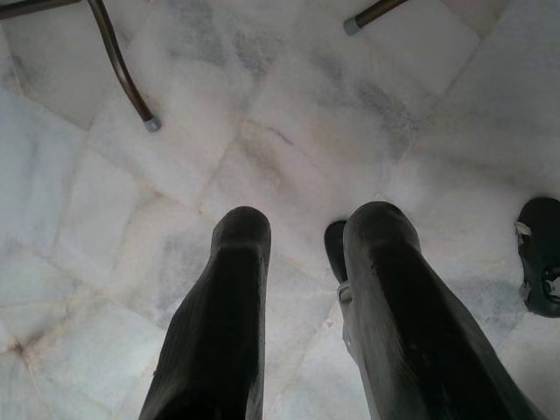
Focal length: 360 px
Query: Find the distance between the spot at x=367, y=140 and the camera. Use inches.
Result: 22.8 in
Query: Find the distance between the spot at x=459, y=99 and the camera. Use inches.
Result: 21.8 in
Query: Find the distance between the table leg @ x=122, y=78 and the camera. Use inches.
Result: 21.6 in
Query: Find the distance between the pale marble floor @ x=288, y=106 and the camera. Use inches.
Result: 23.4 in
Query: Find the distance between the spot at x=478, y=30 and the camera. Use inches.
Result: 21.4 in
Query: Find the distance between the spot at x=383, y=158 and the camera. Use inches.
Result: 22.8 in
